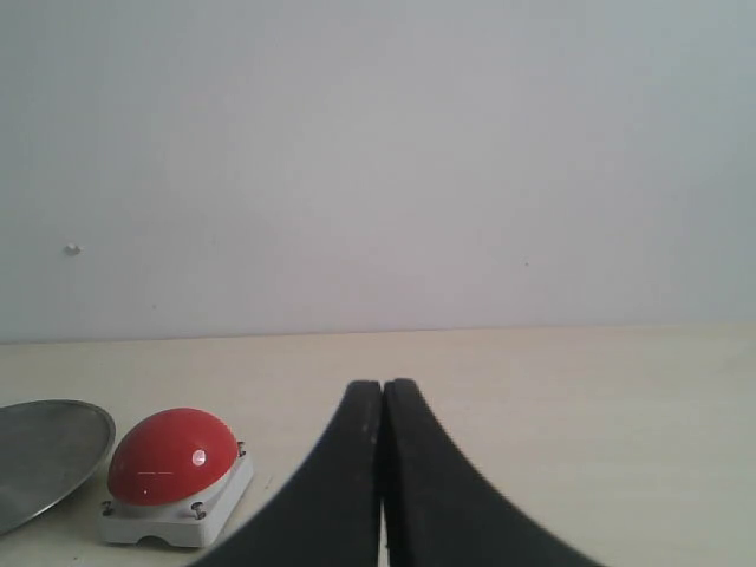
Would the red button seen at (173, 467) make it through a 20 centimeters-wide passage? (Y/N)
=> Y.
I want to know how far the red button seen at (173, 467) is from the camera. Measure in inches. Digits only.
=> 15.7
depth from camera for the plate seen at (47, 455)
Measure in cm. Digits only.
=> 51.0
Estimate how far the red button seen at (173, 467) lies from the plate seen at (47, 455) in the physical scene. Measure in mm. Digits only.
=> 188
